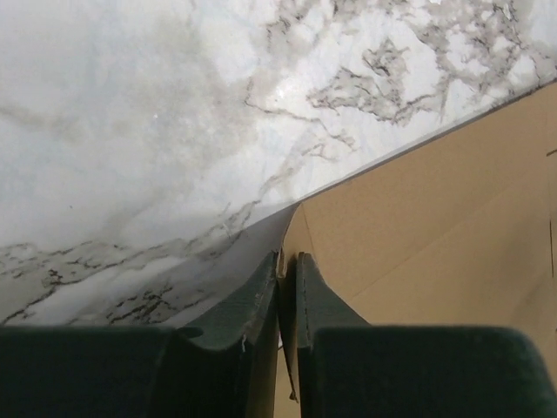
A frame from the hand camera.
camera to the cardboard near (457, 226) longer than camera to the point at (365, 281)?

Yes.

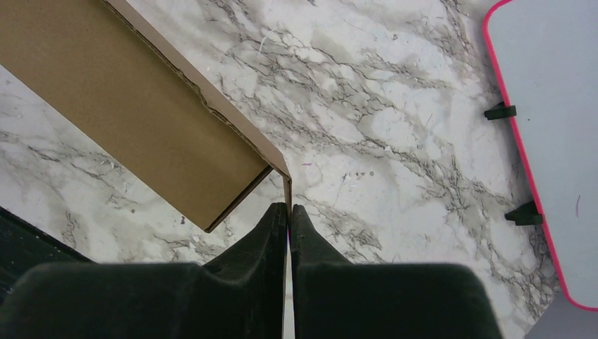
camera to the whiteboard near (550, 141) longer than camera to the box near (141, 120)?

Yes.

